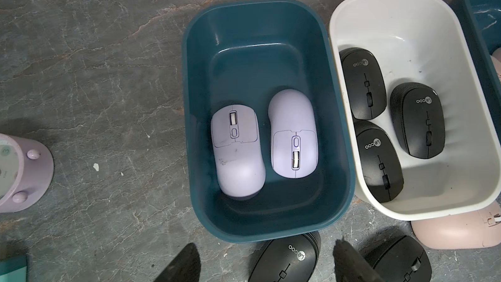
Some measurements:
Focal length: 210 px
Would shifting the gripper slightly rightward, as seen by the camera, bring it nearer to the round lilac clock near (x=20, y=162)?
No
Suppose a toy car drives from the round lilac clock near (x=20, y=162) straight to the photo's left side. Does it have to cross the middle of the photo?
No
